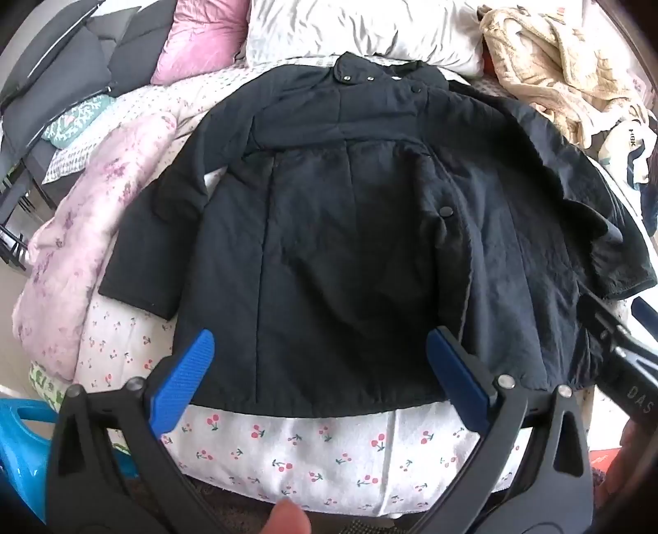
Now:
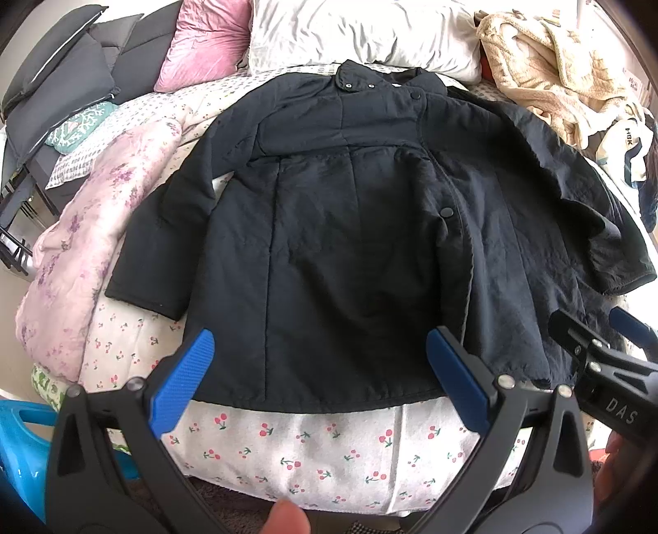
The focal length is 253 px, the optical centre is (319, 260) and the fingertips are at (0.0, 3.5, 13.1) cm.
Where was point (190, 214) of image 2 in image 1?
[182, 210]
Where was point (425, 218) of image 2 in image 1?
[423, 217]
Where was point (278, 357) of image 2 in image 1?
[271, 358]
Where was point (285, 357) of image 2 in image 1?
[278, 359]
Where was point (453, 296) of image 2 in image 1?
[451, 301]
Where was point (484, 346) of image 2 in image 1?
[481, 354]
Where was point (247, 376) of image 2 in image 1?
[240, 377]
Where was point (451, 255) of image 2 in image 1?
[450, 257]
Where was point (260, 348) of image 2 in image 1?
[252, 350]
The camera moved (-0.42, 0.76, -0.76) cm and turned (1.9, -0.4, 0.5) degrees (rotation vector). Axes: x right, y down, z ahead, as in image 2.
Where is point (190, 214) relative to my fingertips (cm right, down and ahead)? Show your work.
Match in image 1: (182, 210)
Lens distortion: too large to triangulate
Depth ≈ 30.4 cm
Right of the camera ≈ -17.3 cm
Down from the camera ≈ -6.2 cm
Offset = (right, down, depth) - fingertips = (-17.3, -6.2, 30.4) - (0.0, 3.5, 13.1) = (-17.3, -9.7, 17.3) cm
If I closed now, would that point be between the fingertips? no
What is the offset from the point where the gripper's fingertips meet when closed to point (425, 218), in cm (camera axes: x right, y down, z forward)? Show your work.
Match in image 1: (423, 217)
Lens distortion: small
Without the rotation = (423, 217) rotated by (-1.9, 0.4, -0.5) degrees = (424, 225)
Disparity in y = 225 - 218 = 7 px, too small to triangulate
Depth ≈ 24.2 cm
Right of the camera ≈ 10.8 cm
Down from the camera ≈ -4.3 cm
Offset = (right, down, depth) - fingertips = (10.8, -4.3, 24.2) - (0.0, 3.5, 13.1) = (10.8, -7.8, 11.1) cm
If I closed now, would that point be between the fingertips? no
